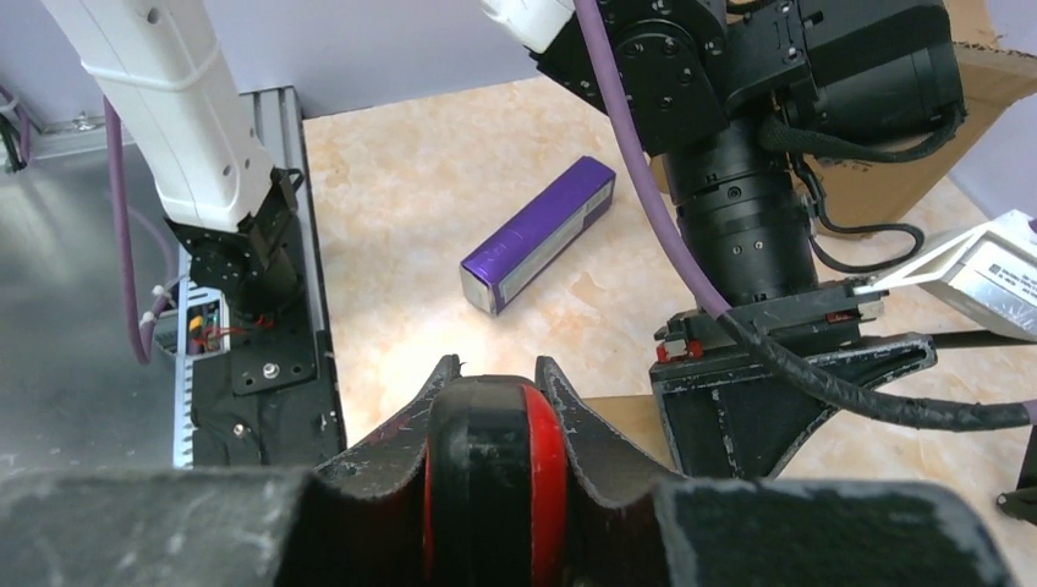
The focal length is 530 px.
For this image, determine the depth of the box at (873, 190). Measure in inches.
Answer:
18.9 in.
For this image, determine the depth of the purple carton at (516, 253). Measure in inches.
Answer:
18.7 in.
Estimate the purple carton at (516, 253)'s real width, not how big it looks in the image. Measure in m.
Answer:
0.056 m.
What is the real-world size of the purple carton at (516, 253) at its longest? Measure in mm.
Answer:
193 mm.
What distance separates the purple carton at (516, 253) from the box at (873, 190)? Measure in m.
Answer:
0.333 m.
